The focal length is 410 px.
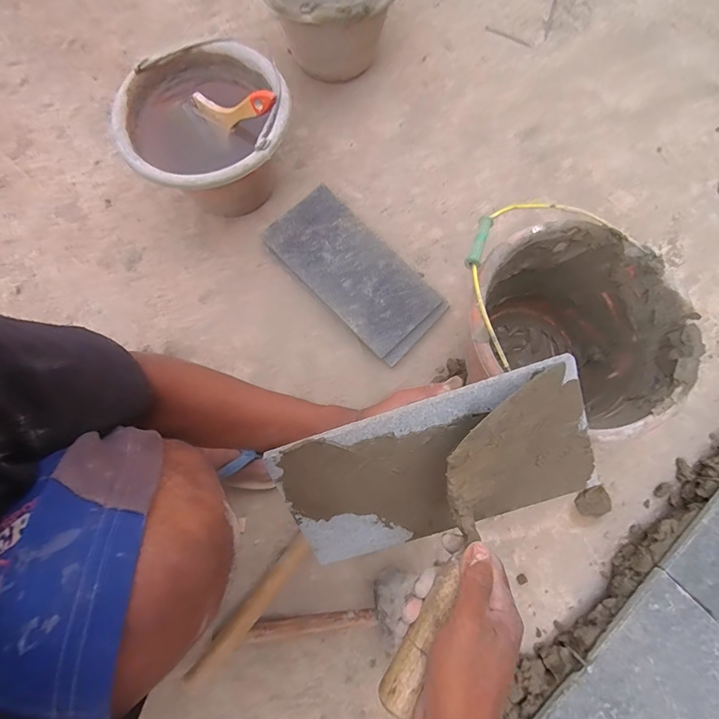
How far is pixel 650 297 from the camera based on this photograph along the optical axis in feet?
1.814

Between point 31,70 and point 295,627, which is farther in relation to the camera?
point 31,70

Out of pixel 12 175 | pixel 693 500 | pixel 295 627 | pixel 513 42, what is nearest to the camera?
pixel 295 627

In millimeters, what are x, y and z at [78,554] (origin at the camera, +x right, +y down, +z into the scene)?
(-127, 88, 187)

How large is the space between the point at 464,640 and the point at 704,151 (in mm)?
999

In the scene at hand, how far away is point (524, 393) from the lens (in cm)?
34.7

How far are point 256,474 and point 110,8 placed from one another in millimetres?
990

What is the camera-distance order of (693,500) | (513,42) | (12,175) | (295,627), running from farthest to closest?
(513,42) > (12,175) > (693,500) > (295,627)

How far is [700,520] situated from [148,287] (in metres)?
0.918

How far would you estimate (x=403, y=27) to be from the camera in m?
0.846

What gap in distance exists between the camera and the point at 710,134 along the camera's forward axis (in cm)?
81.5

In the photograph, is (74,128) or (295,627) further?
(74,128)

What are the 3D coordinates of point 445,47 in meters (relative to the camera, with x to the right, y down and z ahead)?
(0.178, -0.644, 0.854)

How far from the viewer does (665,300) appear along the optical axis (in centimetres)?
53.7

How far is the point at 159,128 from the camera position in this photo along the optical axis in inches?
27.03

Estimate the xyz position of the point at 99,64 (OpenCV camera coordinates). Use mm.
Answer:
(-536, -607, 853)

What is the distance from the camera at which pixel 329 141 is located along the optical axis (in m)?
0.802

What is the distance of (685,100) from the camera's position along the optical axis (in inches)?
32.77

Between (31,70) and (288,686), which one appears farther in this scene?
(31,70)

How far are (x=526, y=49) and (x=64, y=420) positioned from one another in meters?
1.046

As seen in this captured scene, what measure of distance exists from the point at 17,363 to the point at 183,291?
1.746 feet

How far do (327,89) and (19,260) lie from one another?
0.660m

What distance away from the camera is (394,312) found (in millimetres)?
687
